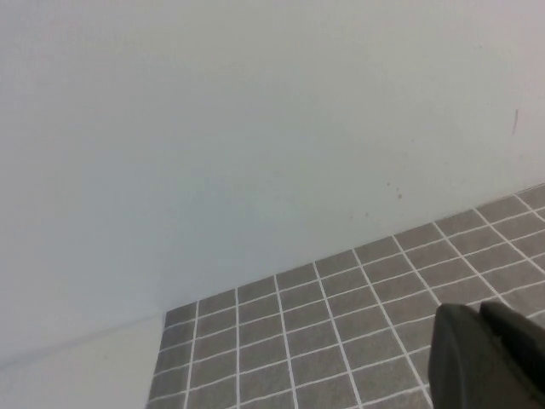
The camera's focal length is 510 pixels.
[INFO] pixel x=369, y=346 depth (from camera): 45 centimeters.
[INFO] depth gap pixel x=490, y=210 vs pixel x=69, y=66: 9 centimeters.
[INFO] est. distance pixel x=369, y=346 to pixel x=198, y=22: 34 centimeters.
[INFO] depth reading for pixel x=446, y=322: 10 centimeters.
[INFO] pixel x=198, y=22 distance to camera: 49 centimeters.
[INFO] pixel x=48, y=81 camera distance: 50 centimeters.
